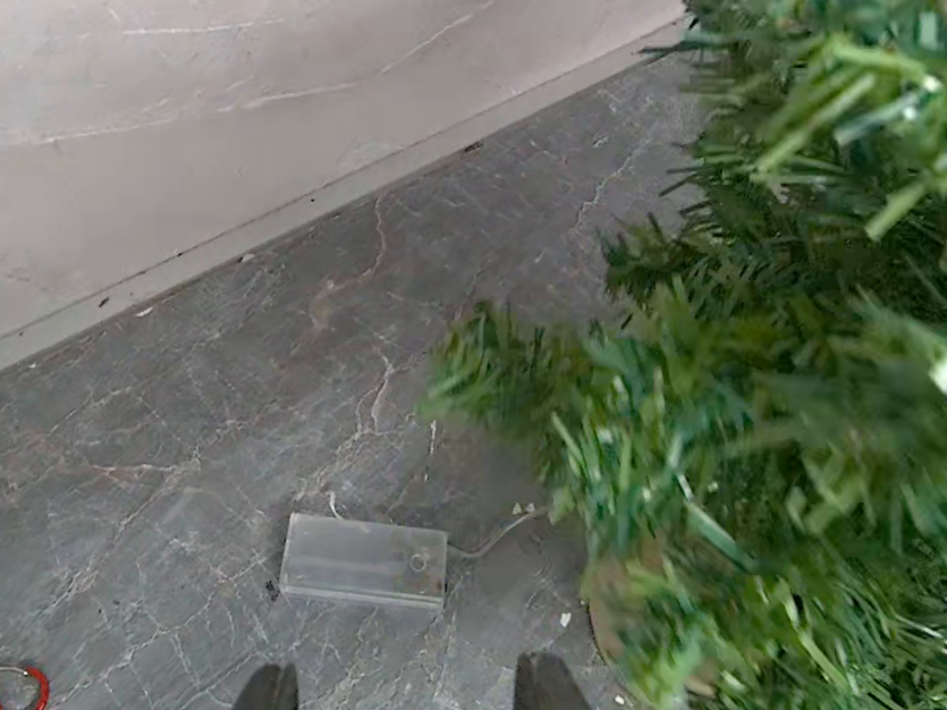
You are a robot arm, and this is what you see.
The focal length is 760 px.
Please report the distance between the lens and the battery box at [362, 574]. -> 37.0 centimeters
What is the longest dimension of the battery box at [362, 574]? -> 8.2 centimeters
